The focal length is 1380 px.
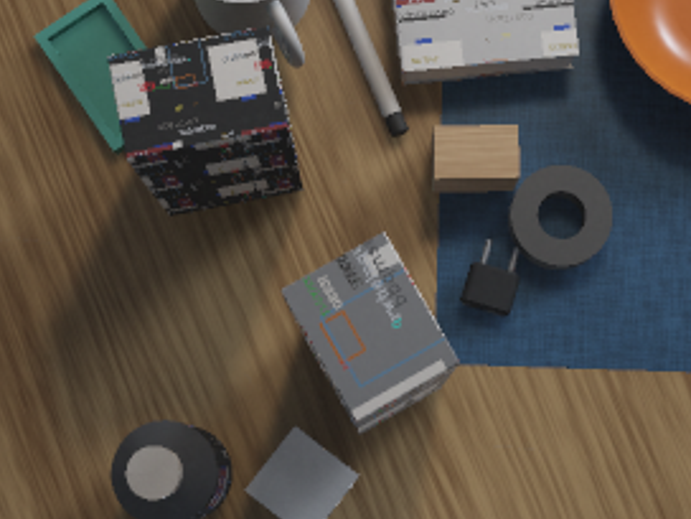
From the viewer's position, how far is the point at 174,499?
2.594 ft

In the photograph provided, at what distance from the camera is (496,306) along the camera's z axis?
90.1 centimetres

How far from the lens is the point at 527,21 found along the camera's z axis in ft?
3.00

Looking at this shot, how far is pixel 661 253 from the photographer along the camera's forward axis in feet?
3.02

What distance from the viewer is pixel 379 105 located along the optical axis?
930 millimetres
